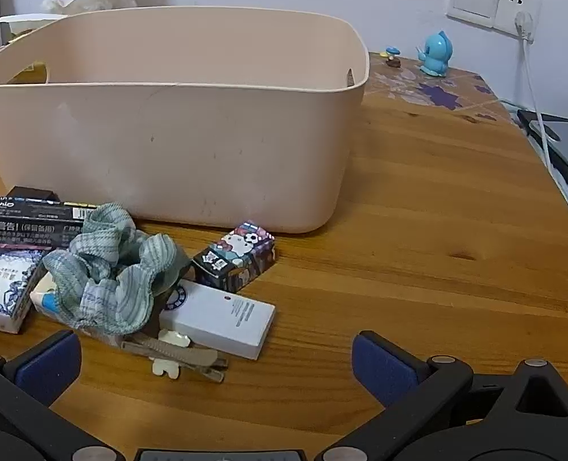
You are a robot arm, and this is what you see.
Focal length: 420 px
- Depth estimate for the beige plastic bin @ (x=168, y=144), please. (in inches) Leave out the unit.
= 9.6
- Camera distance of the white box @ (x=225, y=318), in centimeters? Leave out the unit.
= 23.1
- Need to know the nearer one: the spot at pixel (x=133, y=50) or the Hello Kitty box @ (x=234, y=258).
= Hello Kitty box @ (x=234, y=258)
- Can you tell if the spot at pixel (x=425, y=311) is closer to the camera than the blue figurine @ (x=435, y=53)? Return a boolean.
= true
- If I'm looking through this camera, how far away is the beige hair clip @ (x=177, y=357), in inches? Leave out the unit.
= 8.5
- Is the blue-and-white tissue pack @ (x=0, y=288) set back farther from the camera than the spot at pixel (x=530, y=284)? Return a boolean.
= false
